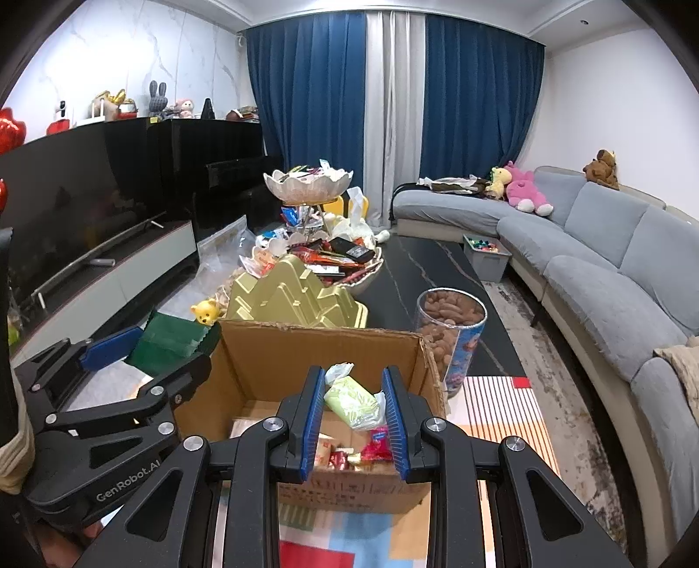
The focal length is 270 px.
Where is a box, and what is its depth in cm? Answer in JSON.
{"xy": [306, 354], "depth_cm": 29.0}
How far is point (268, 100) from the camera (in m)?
2.083
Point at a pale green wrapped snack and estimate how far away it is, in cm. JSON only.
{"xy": [352, 400], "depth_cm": 11.2}
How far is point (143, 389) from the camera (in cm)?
9.4
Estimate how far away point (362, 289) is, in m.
0.488
